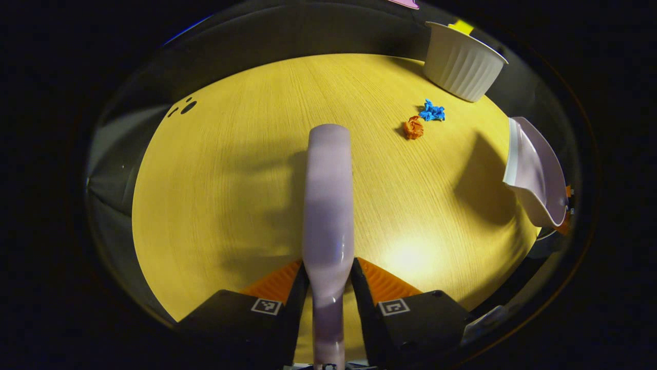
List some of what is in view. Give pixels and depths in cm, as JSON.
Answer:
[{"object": "yellow wooden tabletop", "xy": [231, 180], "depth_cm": 16.9}, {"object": "broom", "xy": [329, 206], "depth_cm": 11.1}]

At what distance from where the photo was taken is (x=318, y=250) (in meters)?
0.104

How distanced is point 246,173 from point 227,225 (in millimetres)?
70

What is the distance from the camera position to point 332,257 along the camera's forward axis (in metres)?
0.102

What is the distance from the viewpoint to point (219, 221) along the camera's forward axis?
0.153 meters

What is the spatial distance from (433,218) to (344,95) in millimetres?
236

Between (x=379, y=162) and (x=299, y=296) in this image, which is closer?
(x=299, y=296)

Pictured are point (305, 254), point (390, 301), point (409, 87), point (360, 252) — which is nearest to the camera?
point (390, 301)

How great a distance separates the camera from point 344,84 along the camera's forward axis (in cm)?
23.4

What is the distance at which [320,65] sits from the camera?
26.1 centimetres

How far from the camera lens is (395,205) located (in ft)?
0.545

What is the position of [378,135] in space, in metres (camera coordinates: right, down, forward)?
(0.065, -0.077, 0.195)

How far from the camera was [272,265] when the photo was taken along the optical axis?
0.468ft

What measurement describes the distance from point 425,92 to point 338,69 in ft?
0.624

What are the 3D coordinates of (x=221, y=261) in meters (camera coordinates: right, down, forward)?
(-0.121, 0.093, 0.139)

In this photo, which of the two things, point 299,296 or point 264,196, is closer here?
point 299,296

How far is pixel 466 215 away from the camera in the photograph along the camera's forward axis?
0.161 metres

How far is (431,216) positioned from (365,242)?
0.283 ft
